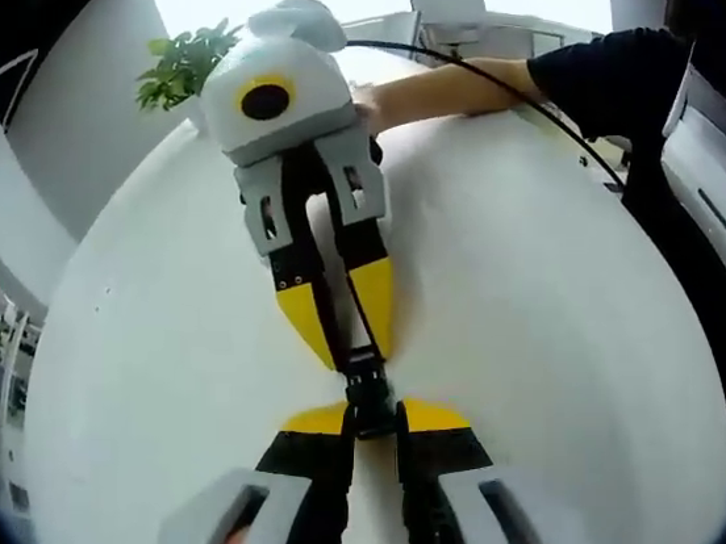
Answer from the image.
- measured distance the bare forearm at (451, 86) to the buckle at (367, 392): 30.3 cm
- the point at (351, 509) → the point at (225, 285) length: 19.2 cm
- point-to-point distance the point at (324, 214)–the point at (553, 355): 20.3 cm
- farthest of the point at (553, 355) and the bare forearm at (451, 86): The bare forearm at (451, 86)
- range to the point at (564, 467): 8.3 cm
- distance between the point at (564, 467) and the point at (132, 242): 59.4 cm
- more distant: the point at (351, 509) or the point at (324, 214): The point at (324, 214)
